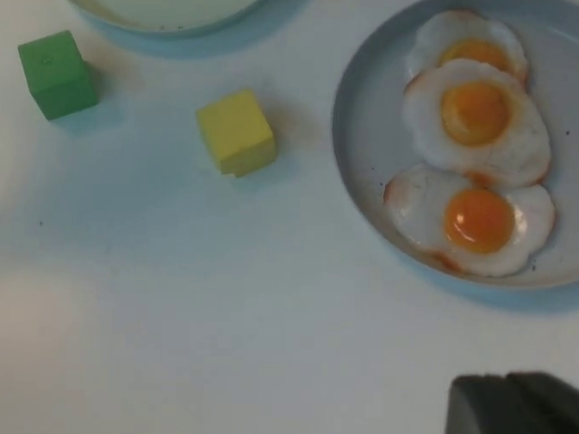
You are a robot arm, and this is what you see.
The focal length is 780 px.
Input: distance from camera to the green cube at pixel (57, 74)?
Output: The camera is 48.4 cm from the green cube at pixel (57, 74).
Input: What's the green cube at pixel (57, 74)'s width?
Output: I'd say 3.9 cm.
